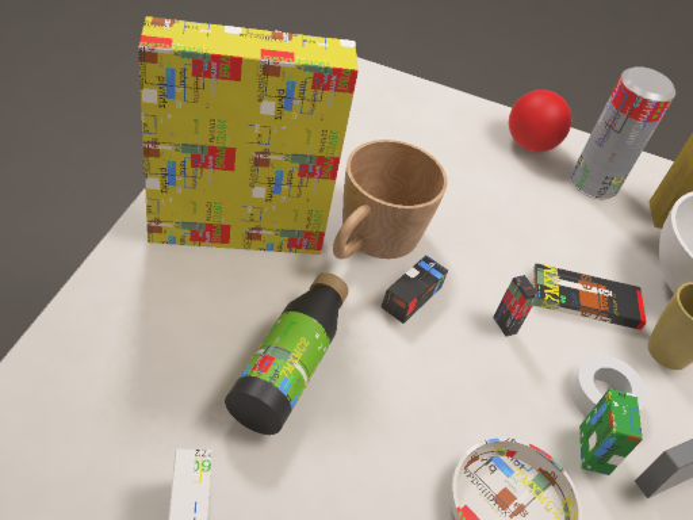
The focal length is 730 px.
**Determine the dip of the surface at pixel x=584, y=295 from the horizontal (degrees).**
0

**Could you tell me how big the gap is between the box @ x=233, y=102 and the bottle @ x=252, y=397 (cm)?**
4.8

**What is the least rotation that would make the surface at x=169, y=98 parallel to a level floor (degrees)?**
90

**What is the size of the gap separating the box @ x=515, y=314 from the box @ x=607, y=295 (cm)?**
3.2

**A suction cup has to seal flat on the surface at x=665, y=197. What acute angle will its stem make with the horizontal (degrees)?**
0

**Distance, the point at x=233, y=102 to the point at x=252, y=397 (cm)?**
21.1

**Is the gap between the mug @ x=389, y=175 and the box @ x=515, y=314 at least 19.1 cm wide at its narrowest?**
nope

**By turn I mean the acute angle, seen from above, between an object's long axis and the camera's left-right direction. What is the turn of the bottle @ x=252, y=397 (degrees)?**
67

